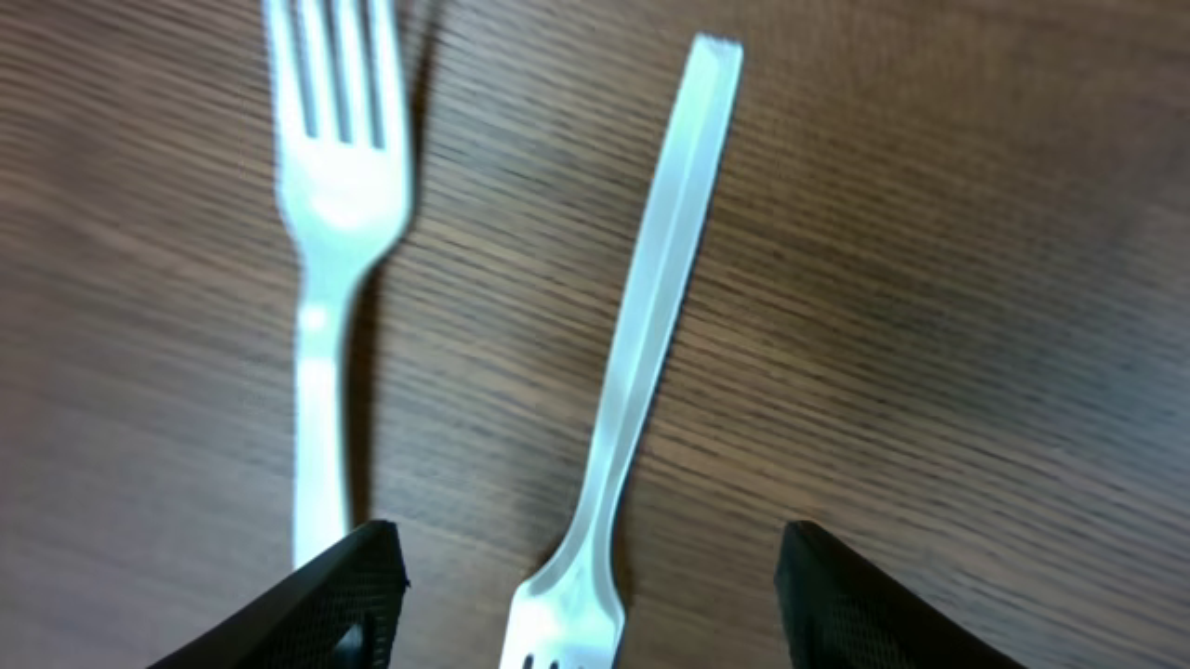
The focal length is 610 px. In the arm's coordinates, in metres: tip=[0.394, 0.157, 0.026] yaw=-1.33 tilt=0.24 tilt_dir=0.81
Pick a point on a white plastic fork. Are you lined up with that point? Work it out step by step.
White plastic fork: pixel (344, 155)
Where the gripper would land: (614, 450)
Gap right in the image ≈ -0.055 m
Gap up in the image ≈ 0.062 m
Image right, in the arm's axes = (cos(yaw), sin(yaw)) = (cos(-1.33), sin(-1.33)) = (0.238, -0.971)
Image up, in the arm's axes = (-sin(yaw), cos(yaw)) = (0.971, 0.238)
Move = gap right * image right + gap up * image up = -0.055 * (0.238, -0.971) + 0.062 * (0.971, 0.238) = (0.047, 0.068) m
New position = tip + move = (0.394, 0.157) + (0.047, 0.068) = (0.441, 0.225) m
Length of the move = sqrt(0.047^2 + 0.068^2) = 0.083 m
Lined up (within 0.02 m)? 0.083 >= 0.02, so no
